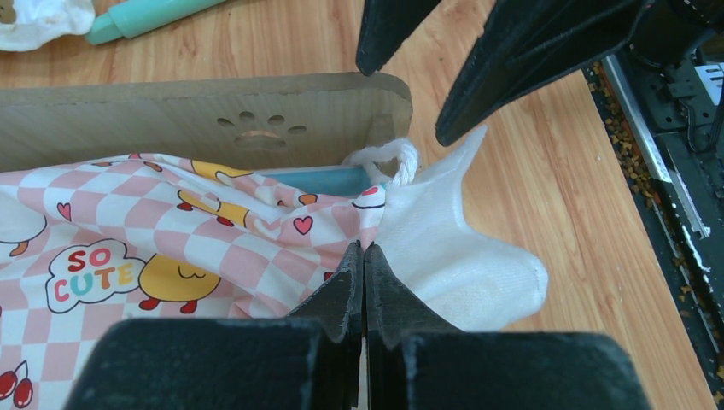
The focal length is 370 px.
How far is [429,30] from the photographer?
1.366ft

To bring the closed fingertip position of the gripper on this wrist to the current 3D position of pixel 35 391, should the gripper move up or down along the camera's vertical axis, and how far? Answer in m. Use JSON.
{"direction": "down", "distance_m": 0.061}

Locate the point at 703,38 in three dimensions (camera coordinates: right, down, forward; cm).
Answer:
(33.1, -16.8, 36.2)

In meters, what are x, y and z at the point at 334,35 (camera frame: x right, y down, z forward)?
(-0.039, -0.194, 0.413)

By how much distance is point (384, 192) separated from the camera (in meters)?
0.140

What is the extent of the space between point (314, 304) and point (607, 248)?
13.53 inches

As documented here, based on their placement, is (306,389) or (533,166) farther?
(533,166)

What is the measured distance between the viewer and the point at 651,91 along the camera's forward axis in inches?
15.31

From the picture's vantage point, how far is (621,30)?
13.6 centimetres

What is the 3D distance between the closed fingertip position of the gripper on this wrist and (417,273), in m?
0.023

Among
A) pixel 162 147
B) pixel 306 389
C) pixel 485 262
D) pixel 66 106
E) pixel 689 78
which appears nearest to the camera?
pixel 306 389

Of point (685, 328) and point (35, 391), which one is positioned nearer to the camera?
point (35, 391)

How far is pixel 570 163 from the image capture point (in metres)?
0.366

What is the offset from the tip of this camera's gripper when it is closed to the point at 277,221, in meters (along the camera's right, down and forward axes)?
(-0.041, -0.011, 0.024)

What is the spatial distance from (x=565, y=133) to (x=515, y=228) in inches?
4.73

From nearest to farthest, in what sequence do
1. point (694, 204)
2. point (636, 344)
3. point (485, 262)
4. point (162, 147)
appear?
point (485, 262), point (162, 147), point (636, 344), point (694, 204)

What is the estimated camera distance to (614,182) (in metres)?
0.360

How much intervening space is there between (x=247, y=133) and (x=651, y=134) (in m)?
0.400

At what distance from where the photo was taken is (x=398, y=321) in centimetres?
7.6

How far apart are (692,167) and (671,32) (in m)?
0.136

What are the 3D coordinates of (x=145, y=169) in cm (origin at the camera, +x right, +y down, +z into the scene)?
(-11.0, -1.9, 18.1)

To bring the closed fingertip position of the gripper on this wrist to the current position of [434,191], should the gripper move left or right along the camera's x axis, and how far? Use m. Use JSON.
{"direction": "right", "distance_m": 0.029}

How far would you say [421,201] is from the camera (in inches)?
5.95

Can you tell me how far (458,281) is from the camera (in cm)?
15.0

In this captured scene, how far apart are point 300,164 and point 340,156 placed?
0.033 m

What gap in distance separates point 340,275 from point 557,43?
4.55 inches

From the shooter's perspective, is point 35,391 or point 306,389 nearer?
point 306,389
